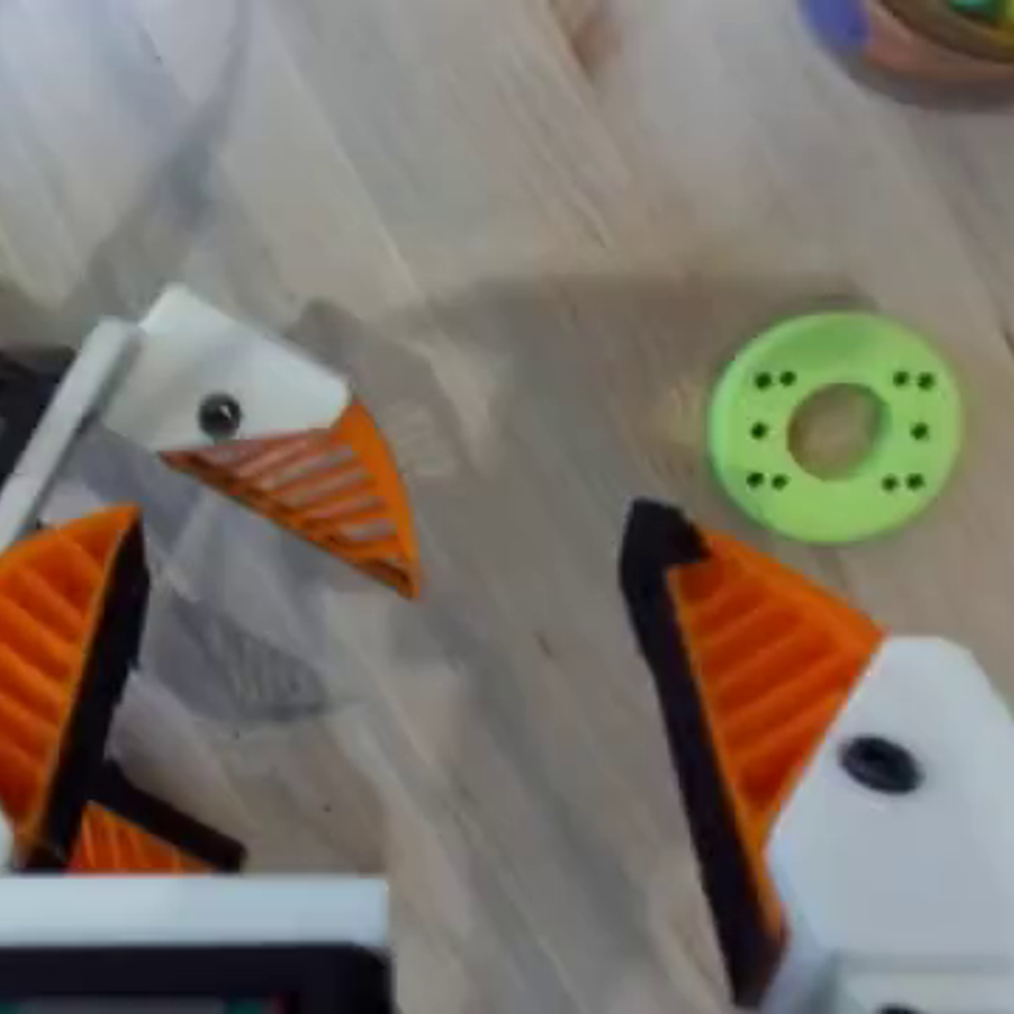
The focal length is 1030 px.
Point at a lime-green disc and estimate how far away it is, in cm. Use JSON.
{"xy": [823, 350], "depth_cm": 37.7}
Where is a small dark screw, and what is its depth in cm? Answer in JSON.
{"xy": [880, 764], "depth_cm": 10.7}
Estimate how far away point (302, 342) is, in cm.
42.1
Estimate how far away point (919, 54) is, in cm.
31.9
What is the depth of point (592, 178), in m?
0.393
